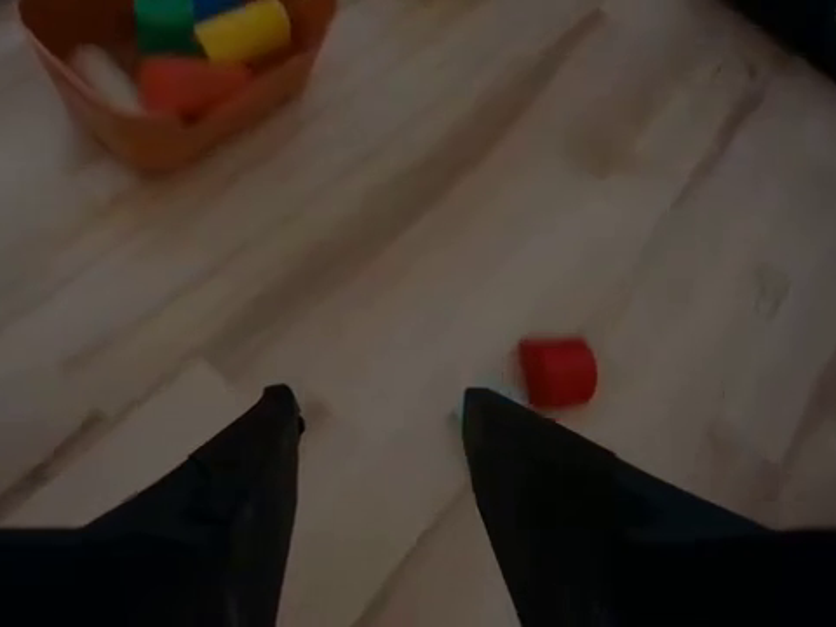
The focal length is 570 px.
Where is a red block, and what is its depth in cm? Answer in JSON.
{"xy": [554, 370], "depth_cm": 28.9}
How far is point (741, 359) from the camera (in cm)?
34.2
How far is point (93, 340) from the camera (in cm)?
26.7
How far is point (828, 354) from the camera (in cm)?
35.8
